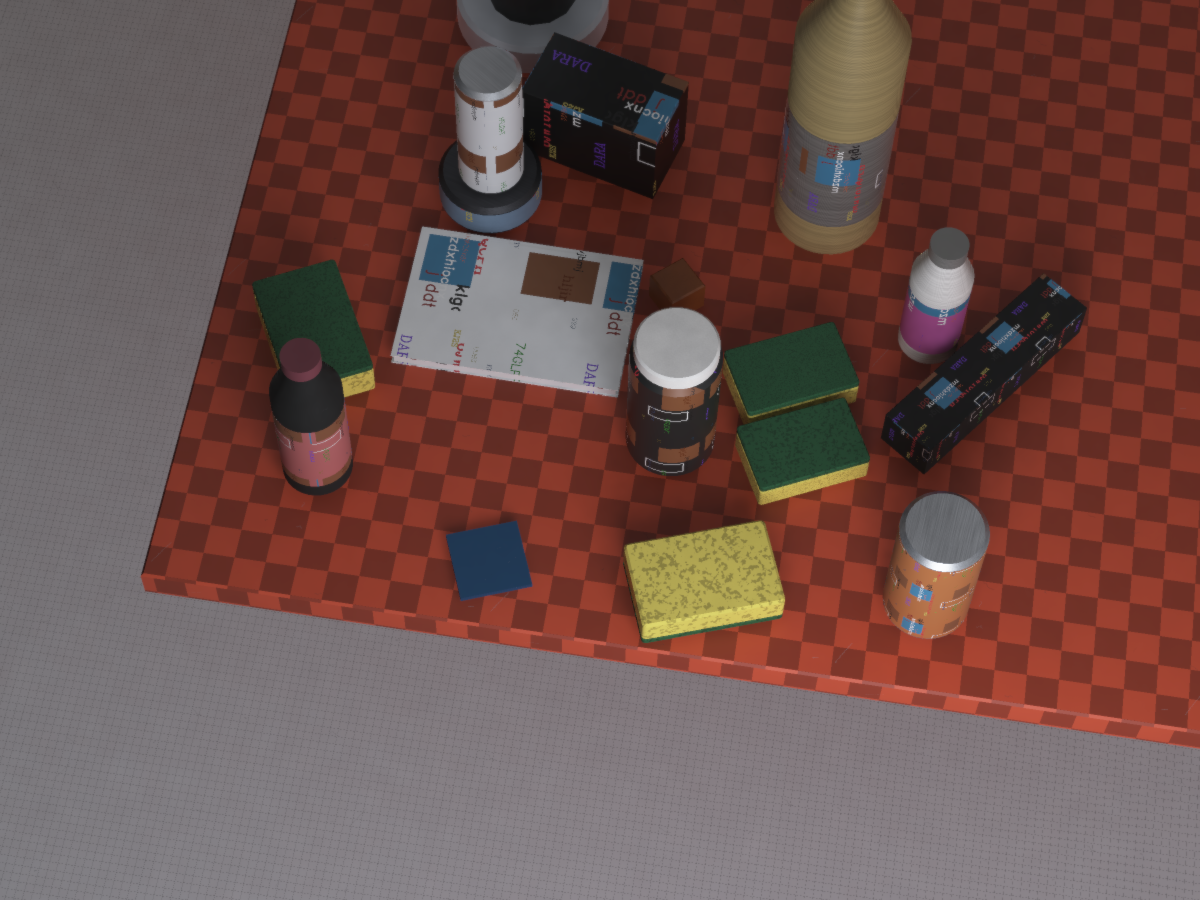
[request] Please determine how far apart pixel [814, 190] and the box at [604, 115] are. Reply in plain English.
[reply] The actual distance between pixel [814, 190] and the box at [604, 115] is close to 0.18 m.
[request] Next, the distance between the book at [518, 311] and the sponge at [790, 373]. Reply in plain English.
[reply] From the book at [518, 311] to the sponge at [790, 373] it is 0.23 m.
[request] Distance, pixel [641, 396] to pixel [858, 380]? Reply in plain English.
[reply] Taking depth into account, pixel [641, 396] and pixel [858, 380] are 0.20 m apart.
[request] Depth reading at the sponge at [790, 373]? Reply in plain English.
[reply] The estimated depth of the sponge at [790, 373] from the camera is 2.12 m.
[request] What's the depth of pixel [927, 213] in this frame? Reply in plain English.
[reply] Relative to the camera, pixel [927, 213] sits at a depth of 2.23 m.
[request] Give the 3D distance separating the can at [935, 564] and pixel [933, 345]. Reply in plain English.
[reply] As the crow flies, the can at [935, 564] to pixel [933, 345] is 0.26 m.
